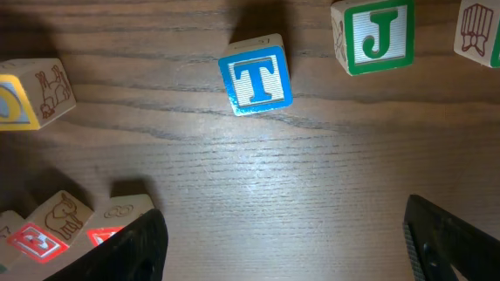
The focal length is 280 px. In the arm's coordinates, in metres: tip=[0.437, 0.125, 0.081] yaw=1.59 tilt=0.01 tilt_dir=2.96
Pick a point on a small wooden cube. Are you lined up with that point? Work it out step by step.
Small wooden cube: pixel (37, 99)
Where the gripper would land: (277, 120)
Error right in the image ≈ -0.121 m
Error up in the image ≈ 0.023 m
Image right, in the arm's axes = (cos(yaw), sin(yaw)) = (cos(1.59), sin(1.59)) = (-0.019, 1.000)
Image up, in the arm's axes = (-sin(yaw), cos(yaw)) = (-1.000, -0.019)
Move = error right * image right + error up * image up = -0.121 * (-0.019, 1.000) + 0.023 * (-1.000, -0.019) = (-0.021, -0.121) m
Goal = tip + move = (0.437, 0.125) + (-0.021, -0.121) = (0.416, 0.004) m
Distance to move = sqrt((-0.021)^2 + (-0.121)^2) = 0.123 m
Lined up (within 0.02 m)? 0.123 >= 0.02, so no
